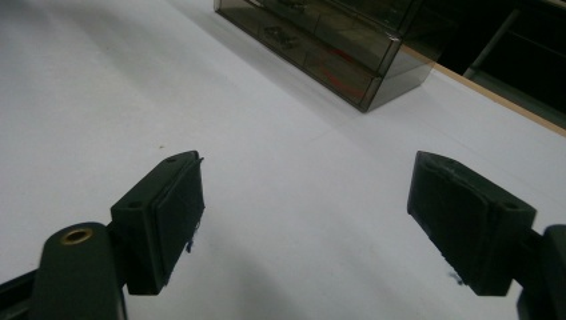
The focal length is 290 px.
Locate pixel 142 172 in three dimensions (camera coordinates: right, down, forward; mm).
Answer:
(-77, 6, 159)

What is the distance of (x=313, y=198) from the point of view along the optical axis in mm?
174

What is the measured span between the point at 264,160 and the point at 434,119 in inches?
7.56

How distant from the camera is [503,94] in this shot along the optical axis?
1.34m

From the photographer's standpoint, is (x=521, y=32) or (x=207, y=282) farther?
(x=521, y=32)

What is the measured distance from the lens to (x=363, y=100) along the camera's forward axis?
0.832 feet

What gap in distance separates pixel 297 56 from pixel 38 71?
0.684 feet

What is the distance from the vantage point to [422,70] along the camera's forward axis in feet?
0.98

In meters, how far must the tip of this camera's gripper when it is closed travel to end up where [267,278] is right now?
0.05

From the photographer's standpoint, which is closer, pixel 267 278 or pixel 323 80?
pixel 267 278

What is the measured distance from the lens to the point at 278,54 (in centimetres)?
30.3

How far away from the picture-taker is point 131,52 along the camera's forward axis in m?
0.24

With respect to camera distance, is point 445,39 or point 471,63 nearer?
point 445,39

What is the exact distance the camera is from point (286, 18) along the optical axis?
0.28m

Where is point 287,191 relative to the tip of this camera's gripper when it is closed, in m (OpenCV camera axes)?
(-0.006, 0.010, 0.061)

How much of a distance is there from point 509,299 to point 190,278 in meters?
0.17

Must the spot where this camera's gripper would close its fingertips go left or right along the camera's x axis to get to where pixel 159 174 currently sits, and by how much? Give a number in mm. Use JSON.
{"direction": "left", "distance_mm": 44}

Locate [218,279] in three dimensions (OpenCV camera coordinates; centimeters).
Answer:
(-2.8, 5.3, 12.8)

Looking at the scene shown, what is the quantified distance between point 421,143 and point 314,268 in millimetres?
162

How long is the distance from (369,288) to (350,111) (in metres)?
0.16

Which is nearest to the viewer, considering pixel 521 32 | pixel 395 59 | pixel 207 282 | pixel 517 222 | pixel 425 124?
pixel 517 222

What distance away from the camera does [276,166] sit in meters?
0.19

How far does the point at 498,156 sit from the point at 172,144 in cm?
27.8

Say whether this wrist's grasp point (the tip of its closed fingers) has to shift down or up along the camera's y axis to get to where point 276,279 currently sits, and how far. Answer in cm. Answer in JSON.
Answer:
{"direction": "down", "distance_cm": 4.7}

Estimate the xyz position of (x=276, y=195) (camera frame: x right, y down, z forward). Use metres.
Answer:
(-0.003, 0.020, 0.170)

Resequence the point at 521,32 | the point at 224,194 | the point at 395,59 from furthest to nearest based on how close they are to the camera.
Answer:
the point at 521,32, the point at 395,59, the point at 224,194

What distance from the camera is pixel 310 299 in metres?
0.13
